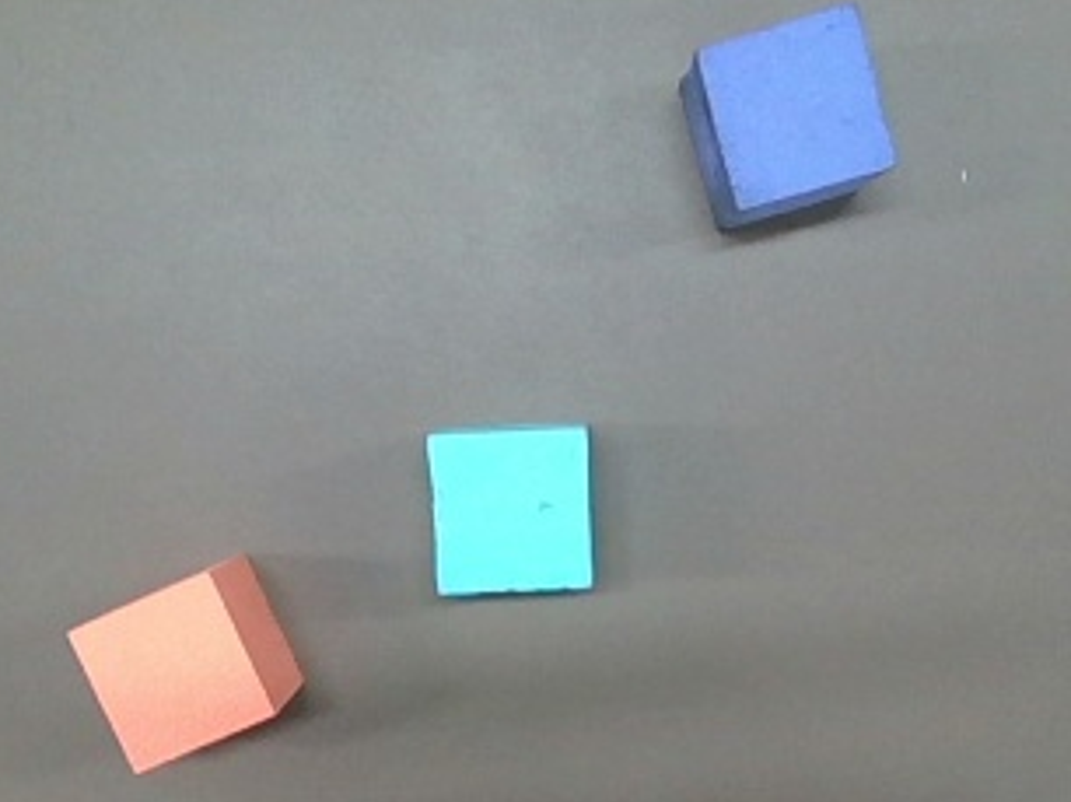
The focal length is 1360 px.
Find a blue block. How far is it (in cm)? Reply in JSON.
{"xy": [785, 110], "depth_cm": 47.7}
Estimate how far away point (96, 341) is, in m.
0.55
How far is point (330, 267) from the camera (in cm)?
54.3
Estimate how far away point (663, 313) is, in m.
0.55
